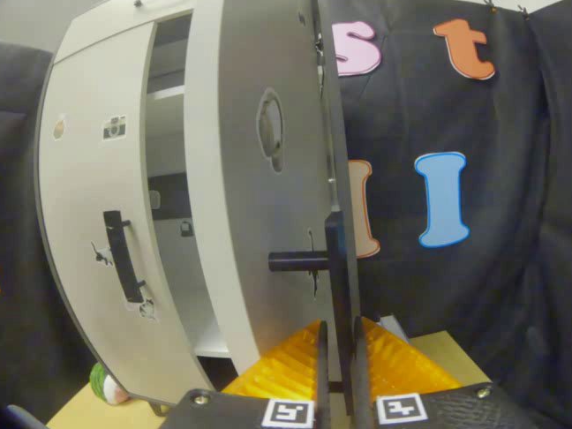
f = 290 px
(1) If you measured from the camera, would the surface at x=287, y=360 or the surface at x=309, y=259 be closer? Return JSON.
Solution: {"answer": "surface at x=287, y=360"}
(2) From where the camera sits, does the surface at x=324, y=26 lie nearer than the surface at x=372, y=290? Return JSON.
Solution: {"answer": true}
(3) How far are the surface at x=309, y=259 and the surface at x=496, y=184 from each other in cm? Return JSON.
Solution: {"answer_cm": 91.3}
